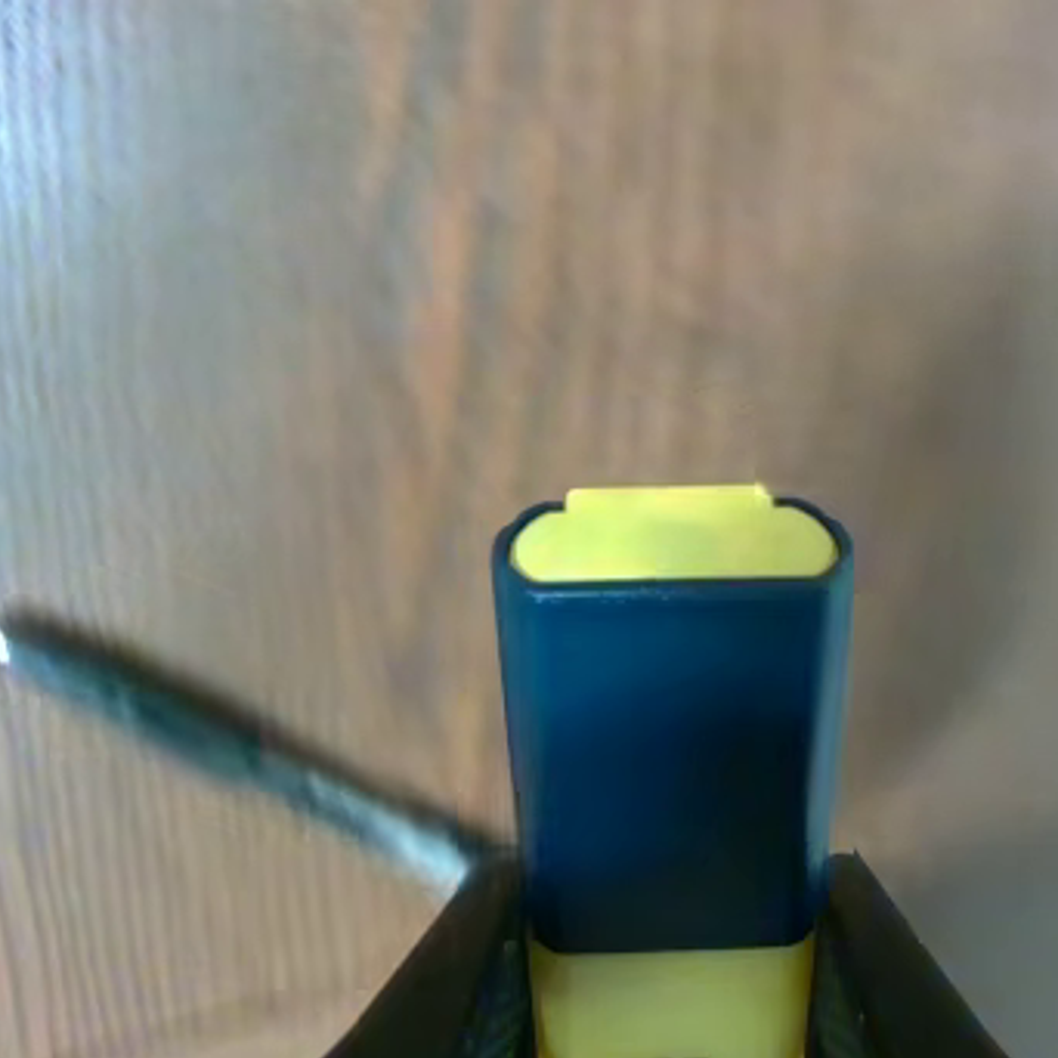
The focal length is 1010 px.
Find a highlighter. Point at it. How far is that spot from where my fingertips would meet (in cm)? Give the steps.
Where the fingertips would meet: at (654, 913), depth ≈ 9.5 cm
Highlighter: at (666, 586), depth ≈ 7.0 cm
Ahead = object depth - fingertip depth = 7.0 - 9.5 = -2.5 cm
Right of the fingertips ≈ 0.1 cm
Down from the fingertips ≈ -3.2 cm
Distance = √(ahead² + right² + down²) = √((-2.5)² + 0.1² + (-3.2)²) = 4.1 cm
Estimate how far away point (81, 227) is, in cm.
17.8
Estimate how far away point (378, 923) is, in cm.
23.4
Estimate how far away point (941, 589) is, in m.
0.26
